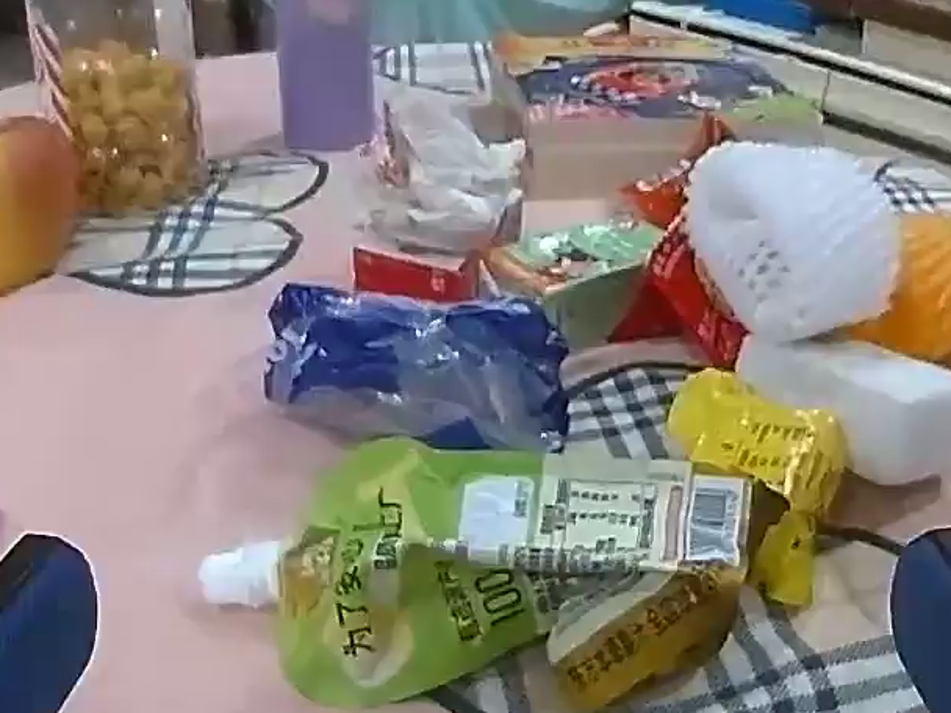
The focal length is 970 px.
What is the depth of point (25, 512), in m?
0.28
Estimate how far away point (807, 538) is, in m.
0.26
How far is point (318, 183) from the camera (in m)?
0.55
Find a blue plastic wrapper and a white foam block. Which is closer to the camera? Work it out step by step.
Blue plastic wrapper: at (373, 366), depth: about 30.2 cm
White foam block: at (911, 416), depth: about 26.7 cm
Depths: 26.7 < 30.2
Closer to the camera: white foam block
